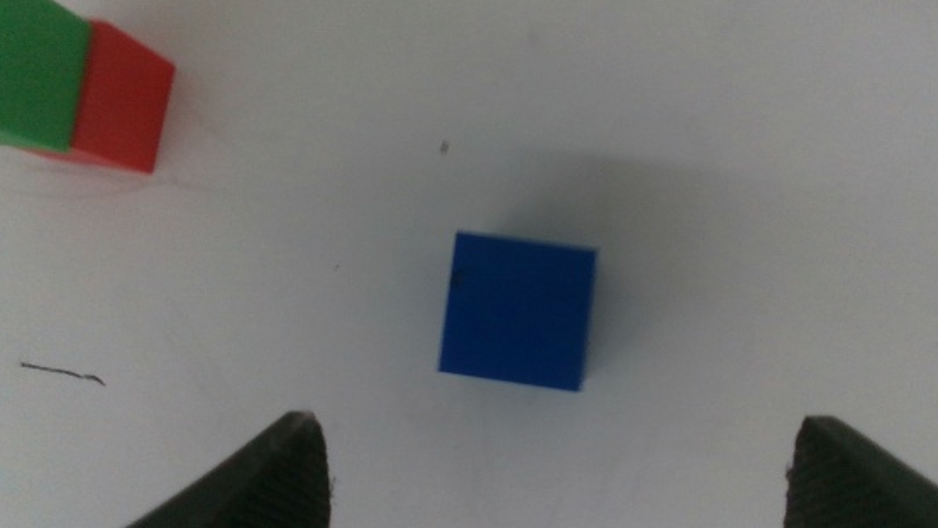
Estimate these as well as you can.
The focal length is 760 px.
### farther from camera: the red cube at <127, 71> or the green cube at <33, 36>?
the red cube

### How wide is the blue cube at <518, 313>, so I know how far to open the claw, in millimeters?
48 mm

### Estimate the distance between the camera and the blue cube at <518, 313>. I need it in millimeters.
254 mm

